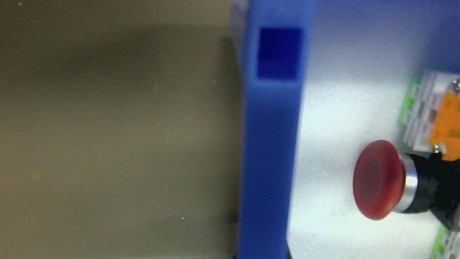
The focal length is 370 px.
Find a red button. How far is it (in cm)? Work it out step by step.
Position in the image: (379, 180)
Opposite edges: (379, 140), (379, 219)
Apparent span = 219 - 140 = 79 px
Actual span ≈ 3.9 cm
Distance = focal length · actual span / apparent span = 370 · 3.9 / 79 = 18.3 cm
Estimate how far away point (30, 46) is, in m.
0.243
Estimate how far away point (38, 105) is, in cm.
25.4
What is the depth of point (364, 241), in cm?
21.8
